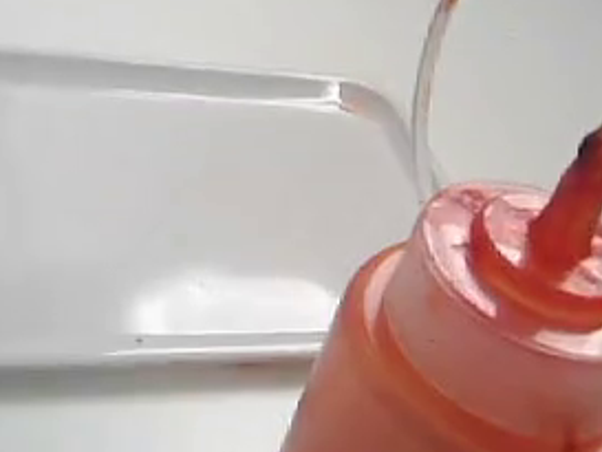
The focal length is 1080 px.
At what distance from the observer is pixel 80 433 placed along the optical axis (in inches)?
14.43

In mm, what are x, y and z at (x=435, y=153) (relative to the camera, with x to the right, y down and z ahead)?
(70, -38, 564)

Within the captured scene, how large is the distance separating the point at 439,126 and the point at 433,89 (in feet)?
0.12

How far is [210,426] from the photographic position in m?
0.38

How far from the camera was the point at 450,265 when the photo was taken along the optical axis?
19.5cm

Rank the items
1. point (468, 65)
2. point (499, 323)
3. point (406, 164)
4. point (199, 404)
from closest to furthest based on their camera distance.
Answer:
point (499, 323) → point (199, 404) → point (406, 164) → point (468, 65)

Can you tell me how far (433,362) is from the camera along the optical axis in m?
0.20

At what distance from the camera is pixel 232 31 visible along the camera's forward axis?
609mm

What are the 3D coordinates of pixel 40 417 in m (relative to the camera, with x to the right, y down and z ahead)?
(-0.086, 0.063, 0.367)

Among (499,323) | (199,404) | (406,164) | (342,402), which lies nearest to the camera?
(499,323)

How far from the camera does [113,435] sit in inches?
14.55

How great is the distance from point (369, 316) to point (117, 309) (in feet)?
0.71

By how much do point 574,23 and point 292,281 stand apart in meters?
0.39

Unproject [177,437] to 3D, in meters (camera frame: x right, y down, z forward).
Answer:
(-0.042, 0.072, 0.376)

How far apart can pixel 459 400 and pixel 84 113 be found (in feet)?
1.13

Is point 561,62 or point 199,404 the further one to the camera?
point 561,62

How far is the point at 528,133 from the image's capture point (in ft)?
2.00

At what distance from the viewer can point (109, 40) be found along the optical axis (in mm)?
564

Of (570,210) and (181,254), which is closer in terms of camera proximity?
(570,210)

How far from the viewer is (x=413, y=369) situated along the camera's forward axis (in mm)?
201

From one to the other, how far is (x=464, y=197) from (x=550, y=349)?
3.8 cm

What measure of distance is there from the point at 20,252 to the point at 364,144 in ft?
0.65
